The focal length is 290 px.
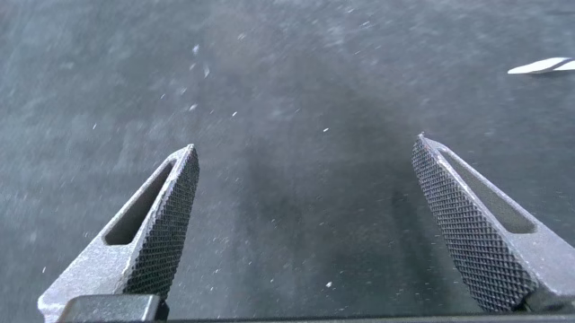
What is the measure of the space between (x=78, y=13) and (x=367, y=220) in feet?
1.021

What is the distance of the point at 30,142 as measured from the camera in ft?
0.713

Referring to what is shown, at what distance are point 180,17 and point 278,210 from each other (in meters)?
0.198

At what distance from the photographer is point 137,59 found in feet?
0.804

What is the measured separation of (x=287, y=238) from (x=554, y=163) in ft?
0.659

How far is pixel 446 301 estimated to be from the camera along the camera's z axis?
6.96 inches

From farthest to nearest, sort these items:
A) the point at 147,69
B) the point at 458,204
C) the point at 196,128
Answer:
the point at 147,69 → the point at 196,128 → the point at 458,204

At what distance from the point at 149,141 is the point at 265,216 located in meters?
0.104

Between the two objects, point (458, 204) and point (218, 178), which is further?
point (218, 178)

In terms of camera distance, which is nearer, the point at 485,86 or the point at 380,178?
the point at 380,178

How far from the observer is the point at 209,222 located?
19.4 centimetres

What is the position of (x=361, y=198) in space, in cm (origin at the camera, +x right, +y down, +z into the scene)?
(5.5, 2.6, 20.0)

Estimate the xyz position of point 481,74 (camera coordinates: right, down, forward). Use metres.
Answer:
(0.164, -0.070, 0.237)

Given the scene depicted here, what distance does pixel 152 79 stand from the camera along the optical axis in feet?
0.778

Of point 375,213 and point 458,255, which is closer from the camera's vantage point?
point 458,255

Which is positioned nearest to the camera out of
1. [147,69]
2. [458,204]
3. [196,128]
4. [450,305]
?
[458,204]

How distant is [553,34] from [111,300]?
36.1 centimetres

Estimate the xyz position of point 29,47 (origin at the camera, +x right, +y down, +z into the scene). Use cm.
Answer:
(-22.2, -10.0, 25.2)

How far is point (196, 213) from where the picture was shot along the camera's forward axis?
196mm

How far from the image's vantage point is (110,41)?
253mm

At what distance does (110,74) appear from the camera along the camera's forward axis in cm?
24.0

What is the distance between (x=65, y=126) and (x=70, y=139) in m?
0.013

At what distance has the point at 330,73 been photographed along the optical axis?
23.8 cm
